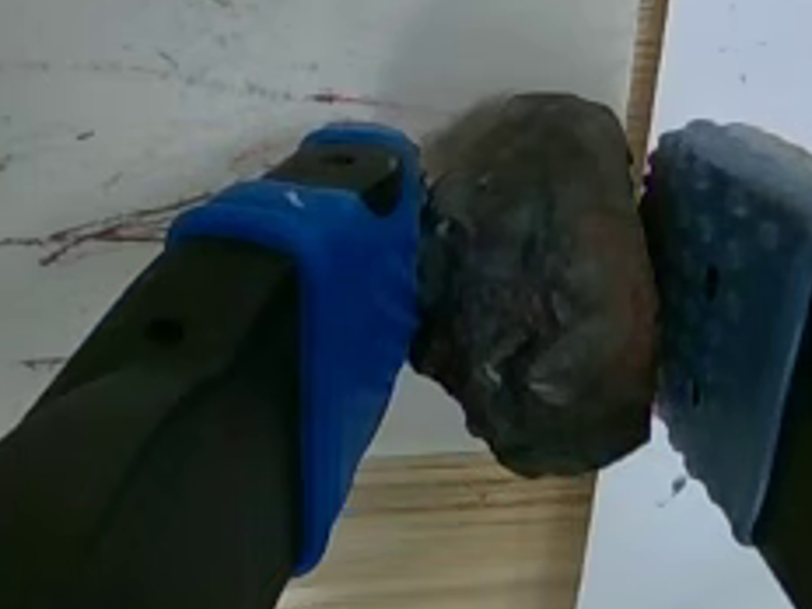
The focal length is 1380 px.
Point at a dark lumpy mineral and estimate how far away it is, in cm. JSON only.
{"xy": [537, 313], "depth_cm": 12.7}
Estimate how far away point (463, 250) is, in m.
0.130
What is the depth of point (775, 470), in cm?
12.1
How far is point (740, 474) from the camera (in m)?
0.125
